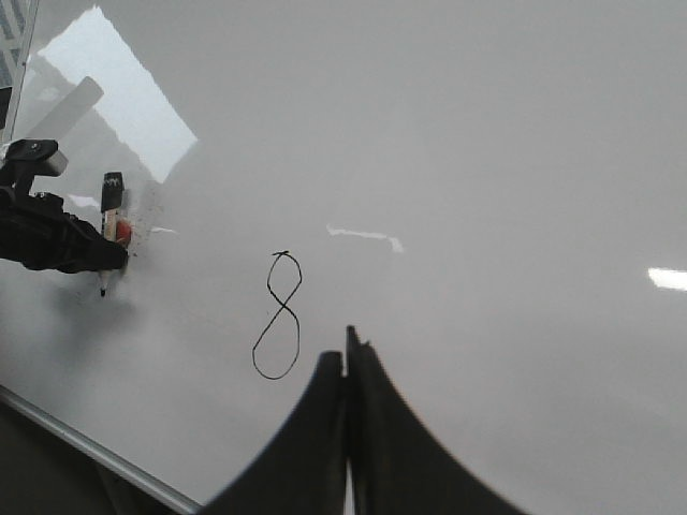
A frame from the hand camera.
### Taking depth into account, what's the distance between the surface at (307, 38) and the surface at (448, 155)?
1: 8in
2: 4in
1

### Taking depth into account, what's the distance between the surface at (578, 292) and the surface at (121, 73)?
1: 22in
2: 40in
1

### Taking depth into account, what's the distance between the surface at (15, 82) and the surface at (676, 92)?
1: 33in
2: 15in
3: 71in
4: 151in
1

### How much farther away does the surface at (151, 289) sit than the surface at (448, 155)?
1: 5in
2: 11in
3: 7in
3

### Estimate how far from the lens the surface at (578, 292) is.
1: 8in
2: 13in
2

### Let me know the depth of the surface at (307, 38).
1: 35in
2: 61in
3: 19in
3

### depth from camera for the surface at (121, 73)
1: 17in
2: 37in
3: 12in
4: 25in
4

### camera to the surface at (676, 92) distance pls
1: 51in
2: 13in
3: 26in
2

